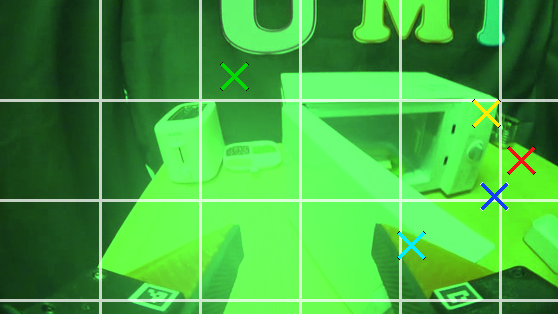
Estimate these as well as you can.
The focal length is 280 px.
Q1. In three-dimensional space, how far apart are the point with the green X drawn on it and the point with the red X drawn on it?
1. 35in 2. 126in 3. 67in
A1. 1.

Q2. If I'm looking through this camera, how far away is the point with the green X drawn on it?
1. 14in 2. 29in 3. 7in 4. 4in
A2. 2.

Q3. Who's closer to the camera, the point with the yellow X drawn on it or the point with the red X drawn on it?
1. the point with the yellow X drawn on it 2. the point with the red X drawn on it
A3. 1.

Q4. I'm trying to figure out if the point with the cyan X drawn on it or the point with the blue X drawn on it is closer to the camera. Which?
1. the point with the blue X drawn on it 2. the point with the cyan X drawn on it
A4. 2.

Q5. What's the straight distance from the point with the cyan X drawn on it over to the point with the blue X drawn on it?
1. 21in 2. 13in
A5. 1.

